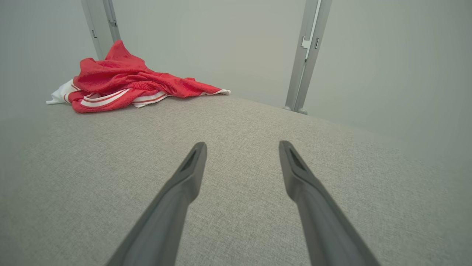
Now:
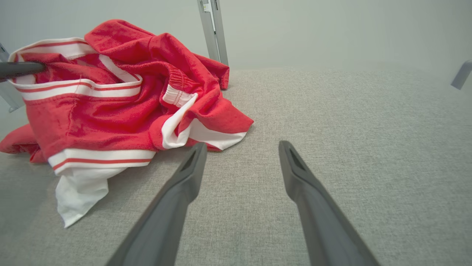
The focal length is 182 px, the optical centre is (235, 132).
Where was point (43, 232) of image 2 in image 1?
[109, 250]
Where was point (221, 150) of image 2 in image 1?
hidden
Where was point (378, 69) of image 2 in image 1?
out of view
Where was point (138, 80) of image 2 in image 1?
moved
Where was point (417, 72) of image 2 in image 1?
out of view
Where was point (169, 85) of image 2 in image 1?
moved
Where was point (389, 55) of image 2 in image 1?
out of view
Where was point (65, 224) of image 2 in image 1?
hidden
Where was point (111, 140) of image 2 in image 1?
moved
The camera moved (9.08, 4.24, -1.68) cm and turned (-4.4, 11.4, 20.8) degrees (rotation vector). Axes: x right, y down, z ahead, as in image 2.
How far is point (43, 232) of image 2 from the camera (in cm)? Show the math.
Same point in image 1: (109, 250)
Lens distortion: too large to triangulate
Depth: about 17.9 cm
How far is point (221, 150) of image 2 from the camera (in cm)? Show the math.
Same point in image 1: hidden, so can't triangulate
Depth: about 21.9 cm
